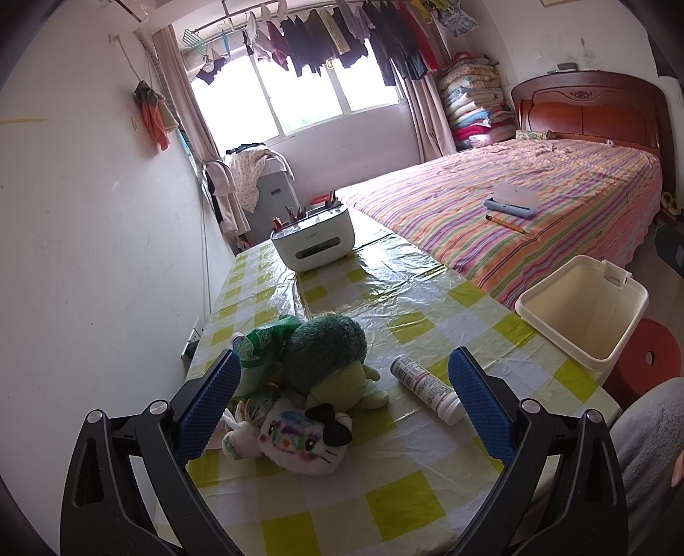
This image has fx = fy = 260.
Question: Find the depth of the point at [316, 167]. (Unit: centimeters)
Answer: 266.2 cm.

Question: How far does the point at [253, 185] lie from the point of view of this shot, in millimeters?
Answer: 2005 mm.

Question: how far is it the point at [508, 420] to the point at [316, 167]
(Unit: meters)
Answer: 2.912 m.

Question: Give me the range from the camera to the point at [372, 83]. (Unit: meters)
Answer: 2.401 m.

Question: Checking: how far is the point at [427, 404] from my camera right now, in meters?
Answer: 0.235 m.

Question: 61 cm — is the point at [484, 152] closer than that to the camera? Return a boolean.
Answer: False

